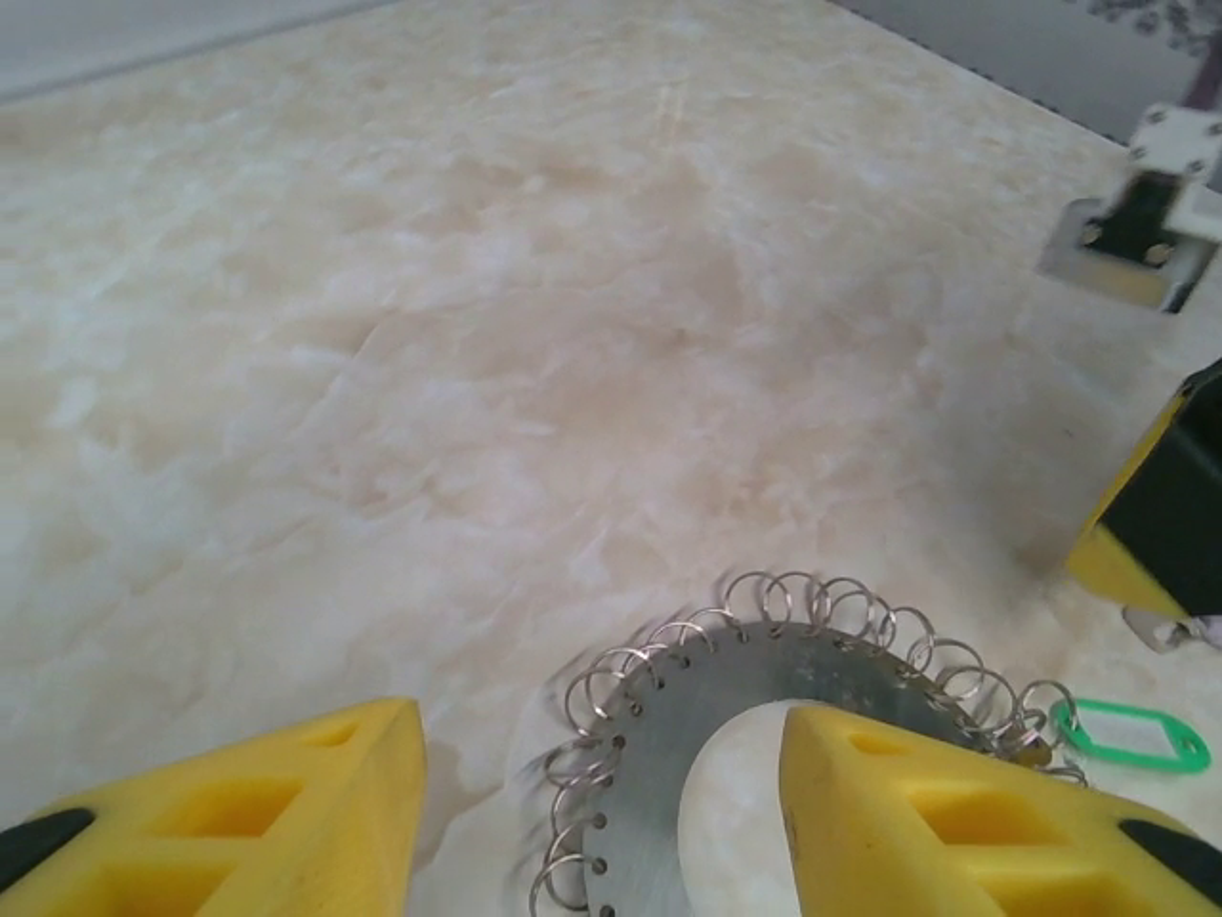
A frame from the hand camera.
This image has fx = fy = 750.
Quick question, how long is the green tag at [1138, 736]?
Roughly 0.050 m.

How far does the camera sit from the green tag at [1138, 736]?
It's 0.249 m away.

